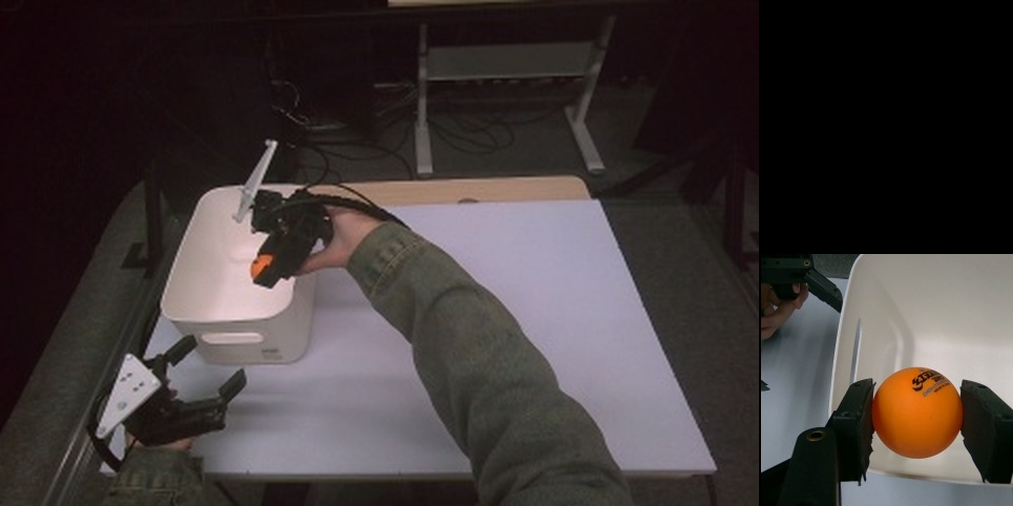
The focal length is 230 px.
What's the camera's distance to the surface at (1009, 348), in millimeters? The camera is 310 mm from the surface at (1009, 348).
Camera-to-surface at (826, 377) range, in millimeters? 305 mm from the camera.
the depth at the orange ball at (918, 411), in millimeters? It's 73 mm away.
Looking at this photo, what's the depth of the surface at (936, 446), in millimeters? The depth is 77 mm.
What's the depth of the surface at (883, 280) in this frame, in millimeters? 218 mm, roughly.
